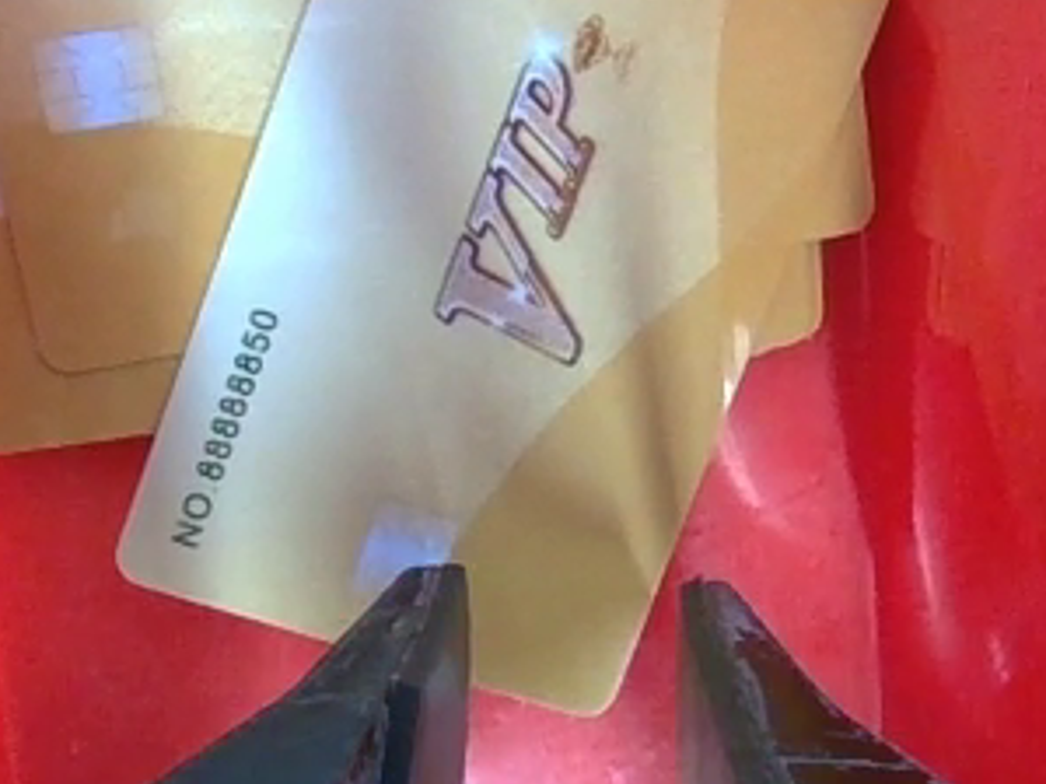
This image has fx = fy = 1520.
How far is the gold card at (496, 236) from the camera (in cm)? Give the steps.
True size ≈ 5.0 cm
Endpoints: (259, 151), (736, 322)
Size in the image = √((736 − 259)² + (322 − 151)²) = 507 px
Depth = focal length × true size / size in the image = 1520 × 5.0 / 507 = 15.0 cm
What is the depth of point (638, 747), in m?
0.17
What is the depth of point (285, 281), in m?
0.14
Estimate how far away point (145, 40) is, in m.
0.14
